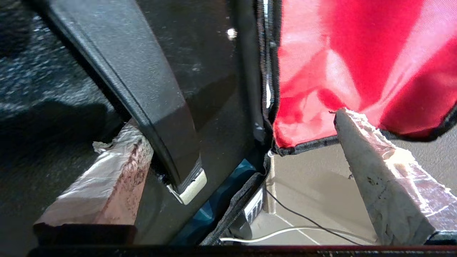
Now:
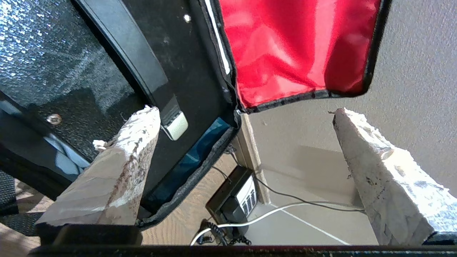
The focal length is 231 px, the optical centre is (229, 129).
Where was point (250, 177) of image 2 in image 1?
[261, 189]
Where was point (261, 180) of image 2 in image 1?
[270, 192]
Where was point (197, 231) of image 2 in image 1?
hidden
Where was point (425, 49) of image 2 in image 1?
out of view
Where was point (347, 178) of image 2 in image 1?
hidden
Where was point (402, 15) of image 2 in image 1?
out of view
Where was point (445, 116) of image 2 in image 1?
out of view
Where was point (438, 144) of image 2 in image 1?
out of view
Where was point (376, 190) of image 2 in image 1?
on the gripper
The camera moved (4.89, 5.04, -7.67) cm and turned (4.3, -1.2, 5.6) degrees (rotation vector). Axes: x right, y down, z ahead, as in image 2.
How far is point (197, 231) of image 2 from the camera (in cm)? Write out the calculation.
Match in image 1: hidden, so can't triangulate
Estimated depth ≈ 63.9 cm
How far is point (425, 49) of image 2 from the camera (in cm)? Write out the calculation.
Match in image 1: out of view, so can't triangulate
Estimated depth ≈ 23.5 cm
